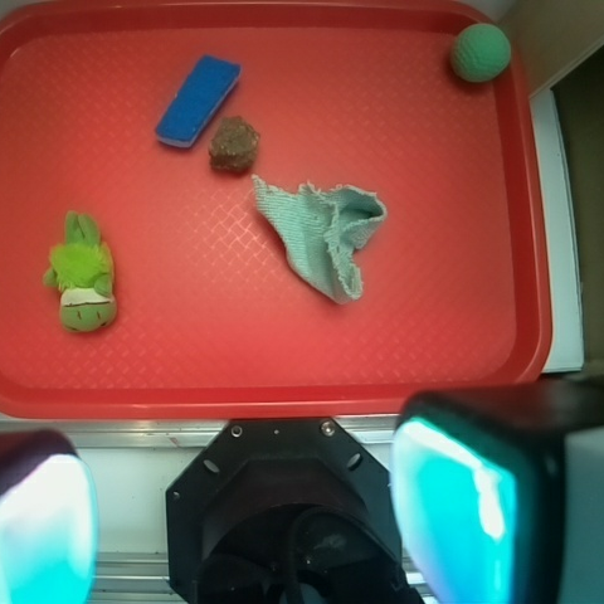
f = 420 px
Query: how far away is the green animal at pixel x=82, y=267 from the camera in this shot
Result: Roughly 25.4 centimetres from the viewpoint.
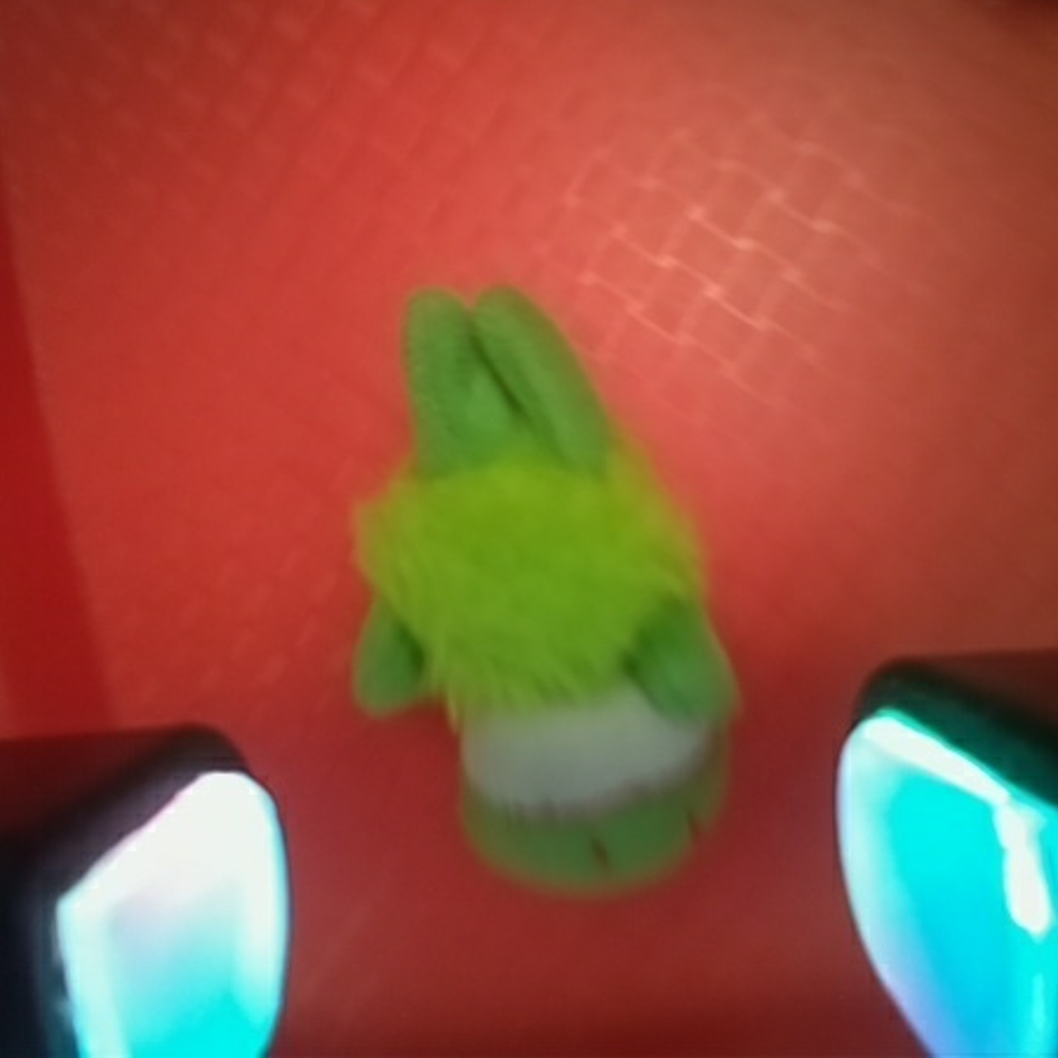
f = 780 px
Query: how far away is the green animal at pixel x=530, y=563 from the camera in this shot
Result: Roughly 8.6 centimetres from the viewpoint.
